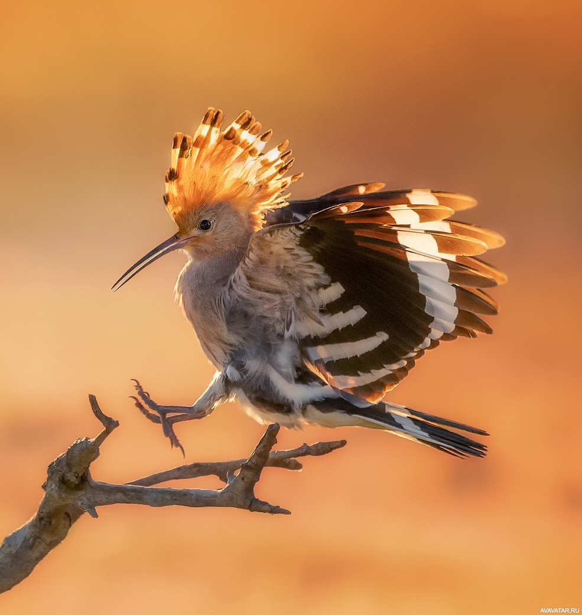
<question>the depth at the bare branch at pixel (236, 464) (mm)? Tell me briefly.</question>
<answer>The estimated depth of the bare branch at pixel (236, 464) from the camera is 684 mm.</answer>
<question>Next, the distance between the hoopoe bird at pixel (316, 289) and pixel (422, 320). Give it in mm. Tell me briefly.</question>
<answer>The real-world distance between the hoopoe bird at pixel (316, 289) and pixel (422, 320) is approximately 58 mm.</answer>
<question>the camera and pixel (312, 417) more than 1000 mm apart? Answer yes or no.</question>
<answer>No</answer>
